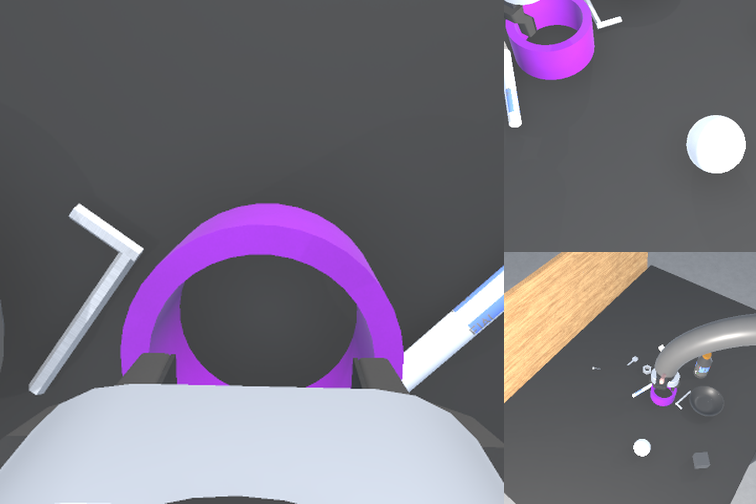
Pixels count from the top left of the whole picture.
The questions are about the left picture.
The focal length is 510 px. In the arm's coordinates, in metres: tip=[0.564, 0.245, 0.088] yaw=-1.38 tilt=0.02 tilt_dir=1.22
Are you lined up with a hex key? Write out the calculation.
Hex key: pixel (94, 298)
Going straight down, the gripper lands at: (272, 307)
Gap right in the image ≈ -0.074 m
Gap up in the image ≈ 0.004 m
Image right, in the arm's axes = (cos(yaw), sin(yaw)) = (cos(-1.38), sin(-1.38)) = (0.190, -0.982)
Image up, in the arm's axes = (-sin(yaw), cos(yaw)) = (0.982, 0.190)
Move = gap right × image right + gap up × image up = -0.074 × (0.190, -0.982) + 0.004 × (0.982, 0.190) = (-0.010, 0.073) m
Target = tip + move = (0.564, 0.245) + (-0.010, 0.073) = (0.554, 0.318) m
Distance to move = √((-0.010)² + 0.073²) = 0.074 m
Lined up (within 0.02 m)? 0.074 ≥ 0.02, so no
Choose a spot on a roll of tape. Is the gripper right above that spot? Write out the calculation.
Roll of tape: pixel (260, 238)
Going straight down, the gripper lands at: (272, 307)
Gap right in the image ≈ -0.002 m
Gap up in the image ≈ 0.040 m
Image right, in the arm's axes = (cos(yaw), sin(yaw)) = (cos(-1.38), sin(-1.38)) = (0.190, -0.982)
Image up, in the arm's axes = (-sin(yaw), cos(yaw)) = (0.982, 0.190)
Move = gap right × image right + gap up × image up = -0.002 × (0.190, -0.982) + 0.040 × (0.982, 0.190) = (0.039, 0.010) m
Target = tip + move = (0.564, 0.245) + (0.039, 0.010) = (0.603, 0.255) m
Distance to move = √(0.039² + 0.010²) = 0.040 m
Lined up (within 0.02 m)? 0.040 ≥ 0.02, so no
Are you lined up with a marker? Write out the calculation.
Marker: pixel (478, 310)
Going straight down, the gripper lands at: (272, 307)
Gap right in the image ≈ 0.082 m
Gap up in the image ≈ 0.006 m
Image right, in the arm's axes = (cos(yaw), sin(yaw)) = (cos(-1.38), sin(-1.38)) = (0.190, -0.982)
Image up, in the arm's axes = (-sin(yaw), cos(yaw)) = (0.982, 0.190)
Move = gap right × image right + gap up × image up = 0.082 × (0.190, -0.982) + 0.006 × (0.982, 0.190) = (0.021, -0.079) m
Target = tip + move = (0.564, 0.245) + (0.021, -0.079) = (0.585, 0.166) m
Distance to move = √(0.021² + (-0.079)²) = 0.082 m
Lined up (within 0.02 m)? 0.082 ≥ 0.02, so no
